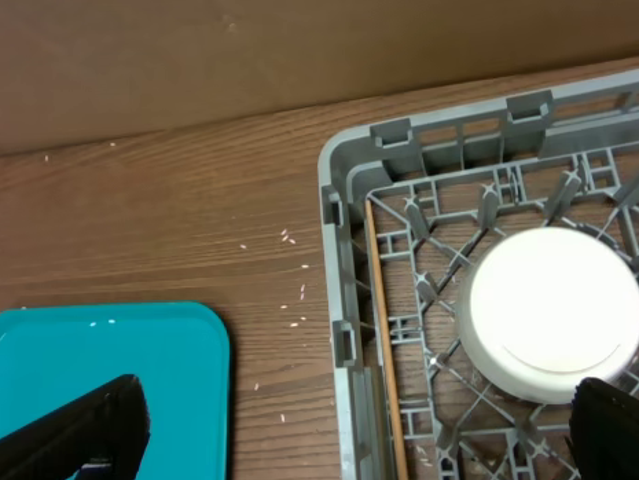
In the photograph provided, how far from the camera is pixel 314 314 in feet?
1.319

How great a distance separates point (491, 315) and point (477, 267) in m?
0.032

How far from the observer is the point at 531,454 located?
30.3 cm

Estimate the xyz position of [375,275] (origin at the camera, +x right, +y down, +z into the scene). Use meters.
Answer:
(0.048, 0.030, 0.373)

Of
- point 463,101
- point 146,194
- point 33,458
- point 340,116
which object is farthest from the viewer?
point 146,194

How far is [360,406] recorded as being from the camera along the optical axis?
0.293 metres

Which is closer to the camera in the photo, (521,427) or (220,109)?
(521,427)

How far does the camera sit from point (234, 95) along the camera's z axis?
449 millimetres

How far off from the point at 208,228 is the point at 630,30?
417mm

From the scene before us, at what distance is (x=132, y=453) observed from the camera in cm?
9.4

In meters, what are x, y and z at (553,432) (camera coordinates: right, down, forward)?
(0.168, 0.139, 0.307)

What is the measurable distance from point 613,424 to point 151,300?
446mm

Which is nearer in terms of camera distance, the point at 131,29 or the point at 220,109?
the point at 131,29

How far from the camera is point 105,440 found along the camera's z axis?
0.084 m

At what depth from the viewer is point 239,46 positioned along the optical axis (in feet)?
1.240

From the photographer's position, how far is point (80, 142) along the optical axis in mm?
551

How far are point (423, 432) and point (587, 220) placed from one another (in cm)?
21.5

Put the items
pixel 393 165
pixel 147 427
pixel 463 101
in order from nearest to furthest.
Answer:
pixel 147 427 < pixel 393 165 < pixel 463 101

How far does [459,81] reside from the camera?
0.415m

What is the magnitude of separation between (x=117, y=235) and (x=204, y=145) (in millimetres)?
135

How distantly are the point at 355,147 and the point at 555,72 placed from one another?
21.4 cm

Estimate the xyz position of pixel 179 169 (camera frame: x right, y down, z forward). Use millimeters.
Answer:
(-150, -76, 496)

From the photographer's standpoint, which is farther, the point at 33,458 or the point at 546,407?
the point at 546,407
